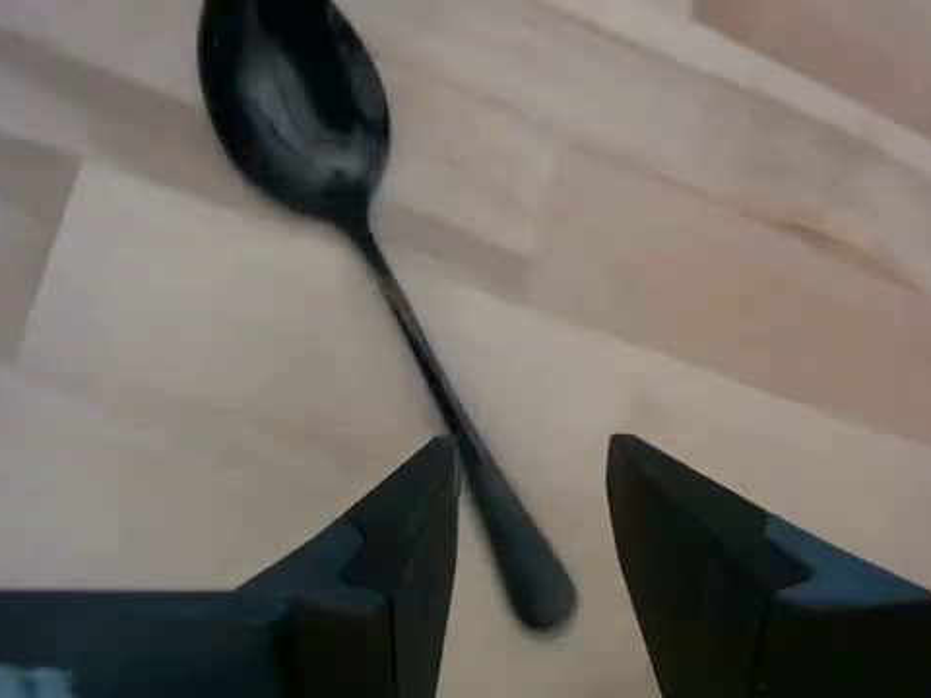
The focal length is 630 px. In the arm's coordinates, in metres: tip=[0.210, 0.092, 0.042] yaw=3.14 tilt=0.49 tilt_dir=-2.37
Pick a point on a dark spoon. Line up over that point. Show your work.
Dark spoon: pixel (348, 216)
Spot straight below the gripper: (428, 427)
Error right in the picture ≈ -0.020 m
Error up in the picture ≈ 0.052 m
Picture right, in the arm's axes = (cos(yaw), sin(yaw)) = (cos(3.14), sin(3.14)) = (-1.000, 0.002)
Picture up, in the arm's axes = (-sin(yaw), cos(yaw)) = (-0.002, -1.000)
Move = error right × picture right + error up × picture up = -0.020 × (-1.000, 0.002) + 0.052 × (-0.002, -1.000) = (0.020, -0.052) m
New position = tip + move = (0.210, 0.092) + (0.020, -0.052) = (0.230, 0.040) m
Distance to move = √(0.020² + (-0.052)²) = 0.056 m
Lined up before moving (within 0.02 m)? 0.056 ≥ 0.02, so no
